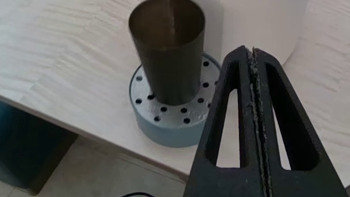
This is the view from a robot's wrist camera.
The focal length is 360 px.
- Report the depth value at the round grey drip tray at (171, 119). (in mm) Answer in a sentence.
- The round grey drip tray at (171, 119) is at a depth of 426 mm.
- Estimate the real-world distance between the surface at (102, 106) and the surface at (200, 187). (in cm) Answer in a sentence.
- In the real scene, the surface at (102, 106) and the surface at (200, 187) are separated by 43.3 cm, point to point.
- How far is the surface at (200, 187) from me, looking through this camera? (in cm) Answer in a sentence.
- The estimated depth of the surface at (200, 187) from the camera is 8.1 cm.
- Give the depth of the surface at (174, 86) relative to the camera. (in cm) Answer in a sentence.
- The camera is separated from the surface at (174, 86) by 39.8 cm.
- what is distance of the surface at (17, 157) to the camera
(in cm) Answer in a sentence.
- From the lens, the surface at (17, 157) is about 103.4 cm away.
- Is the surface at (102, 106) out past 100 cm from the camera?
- no
